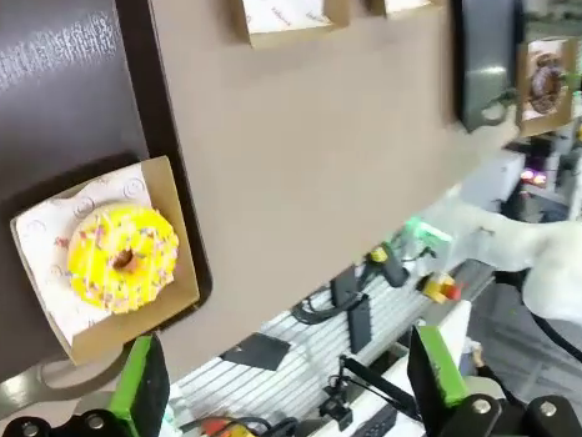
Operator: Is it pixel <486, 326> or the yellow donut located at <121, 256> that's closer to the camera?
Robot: The yellow donut located at <121, 256>.
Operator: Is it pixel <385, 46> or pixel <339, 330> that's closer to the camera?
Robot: Pixel <385, 46>.
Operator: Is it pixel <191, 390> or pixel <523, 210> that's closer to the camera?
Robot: Pixel <191, 390>.
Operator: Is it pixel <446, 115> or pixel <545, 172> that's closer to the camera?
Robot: Pixel <446, 115>.
